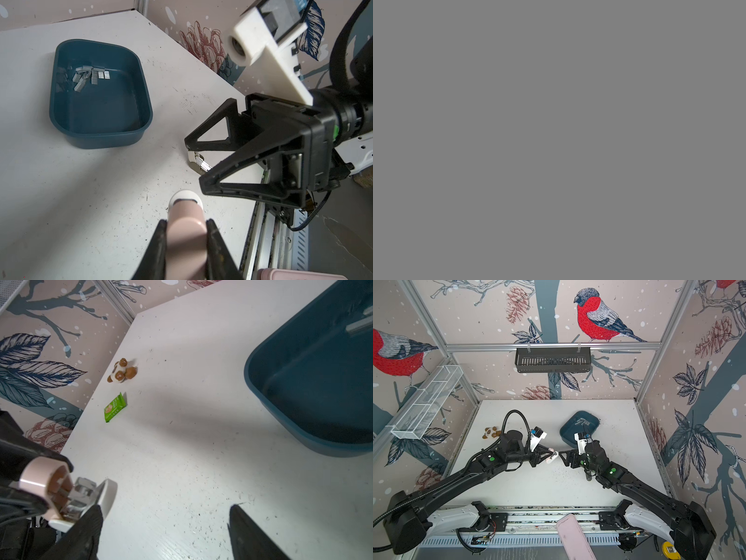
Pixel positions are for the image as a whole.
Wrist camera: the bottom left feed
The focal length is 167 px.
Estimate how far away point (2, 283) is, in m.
0.459
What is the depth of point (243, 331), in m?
0.348
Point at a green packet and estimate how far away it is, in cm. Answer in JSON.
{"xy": [114, 407], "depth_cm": 48.5}
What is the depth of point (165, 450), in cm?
33.4
